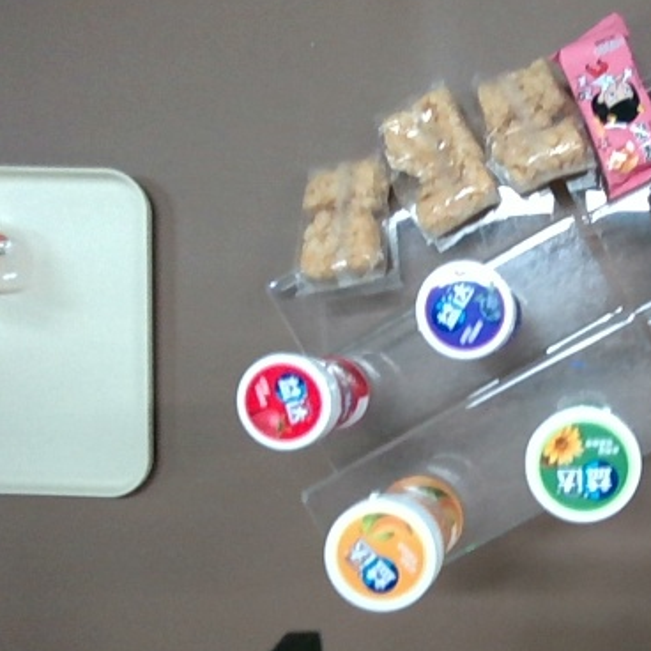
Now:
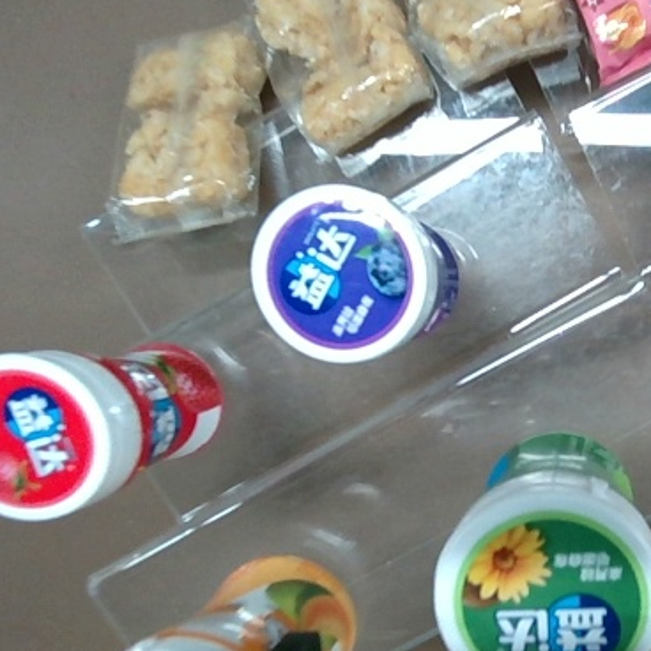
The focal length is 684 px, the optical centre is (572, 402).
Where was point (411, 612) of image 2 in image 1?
[493, 513]
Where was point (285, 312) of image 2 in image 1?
[434, 330]
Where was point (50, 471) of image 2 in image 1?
[297, 421]
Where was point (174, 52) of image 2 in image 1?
[333, 173]
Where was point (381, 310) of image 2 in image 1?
[487, 329]
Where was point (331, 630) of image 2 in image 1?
[451, 516]
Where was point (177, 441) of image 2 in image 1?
[348, 414]
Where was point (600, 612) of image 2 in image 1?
[608, 470]
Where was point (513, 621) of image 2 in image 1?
[565, 475]
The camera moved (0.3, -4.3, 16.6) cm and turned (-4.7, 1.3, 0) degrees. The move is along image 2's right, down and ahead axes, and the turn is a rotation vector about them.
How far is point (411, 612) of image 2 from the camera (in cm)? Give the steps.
Same point in image 1: (493, 513)
Lens distortion: small
Without the rotation = (493, 513) rotated by (4.7, -1.3, 0) degrees = (478, 456)
Shift in y = 456 - 612 = -156 px
Pixels from centre = 456 - 402 = 54 px
Depth = (focal length * move down - pixels from centre * move ahead) / shift = (684 * (-4.3) - 54 * 16.6) / (-156) = (-2941.2 - 896.4) / (-156) = -3837.6 / (-156) = 24.6 cm
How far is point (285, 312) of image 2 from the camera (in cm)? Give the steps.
Same point in image 1: (434, 330)
Lens distortion: small
Without the rotation = (434, 330) rotated by (4.7, -1.3, 0) degrees = (416, 272)
Shift in x = 416 - 285 = 131 px
Pixels from centre = 416 - 572 = -156 px
Depth = (focal length * move right - pixels from centre * move ahead) / shift = (684 * 0.3 - (-156) * 16.6) / 131 = (205.2 - (-2589.6)) / 131 = 2794.8 / 131 = 21.3 cm
